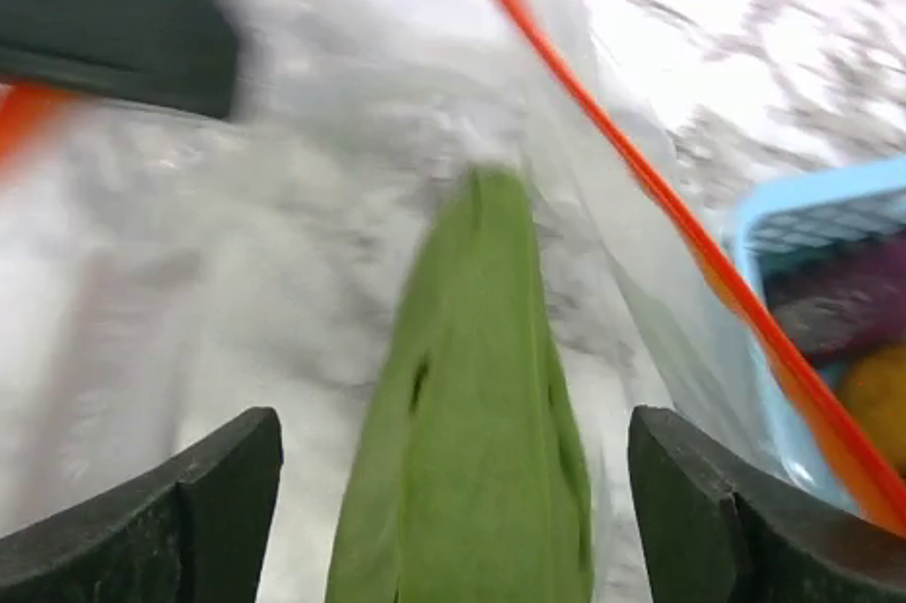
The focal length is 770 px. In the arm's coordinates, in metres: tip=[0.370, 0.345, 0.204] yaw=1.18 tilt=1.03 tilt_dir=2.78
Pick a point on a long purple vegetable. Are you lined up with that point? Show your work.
Long purple vegetable: pixel (860, 302)
Spot straight below the gripper: (488, 433)
Error right in the picture ≈ 0.142 m
Error up in the picture ≈ 0.047 m
Picture right, in the arm's axes = (cos(yaw), sin(yaw)) = (cos(1.18), sin(1.18)) = (0.381, 0.925)
Picture up, in the arm's axes = (-sin(yaw), cos(yaw)) = (-0.925, 0.381)
Move = error right * picture right + error up * picture up = 0.142 * (0.381, 0.925) + 0.047 * (-0.925, 0.381) = (0.011, 0.149) m
Goal = tip + move = (0.370, 0.345) + (0.011, 0.149) = (0.381, 0.494) m
Length of the move = sqrt(0.011^2 + 0.149^2) = 0.149 m
Lined up (within 0.02 m)? 0.149 >= 0.02, so no
